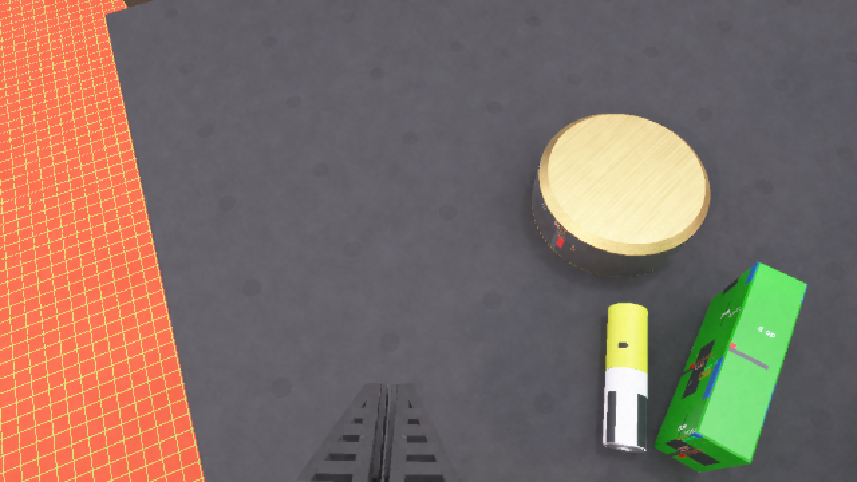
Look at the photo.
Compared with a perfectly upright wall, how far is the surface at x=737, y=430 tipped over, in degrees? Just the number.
90
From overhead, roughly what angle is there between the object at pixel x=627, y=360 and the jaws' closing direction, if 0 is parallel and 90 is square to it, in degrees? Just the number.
80
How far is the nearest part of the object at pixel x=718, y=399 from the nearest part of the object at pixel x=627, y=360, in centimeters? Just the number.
0.6
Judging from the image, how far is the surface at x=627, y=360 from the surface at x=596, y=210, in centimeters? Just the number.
7.2
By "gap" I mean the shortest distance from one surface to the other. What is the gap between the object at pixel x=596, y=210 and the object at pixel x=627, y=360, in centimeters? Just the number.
1.8
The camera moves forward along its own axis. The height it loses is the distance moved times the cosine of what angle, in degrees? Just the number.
27
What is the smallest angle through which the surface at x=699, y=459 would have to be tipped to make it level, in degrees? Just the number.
90
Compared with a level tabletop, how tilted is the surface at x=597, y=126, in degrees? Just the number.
0
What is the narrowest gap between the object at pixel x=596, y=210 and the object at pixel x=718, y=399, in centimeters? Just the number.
2.7
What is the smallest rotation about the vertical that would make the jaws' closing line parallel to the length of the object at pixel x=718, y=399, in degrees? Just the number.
60
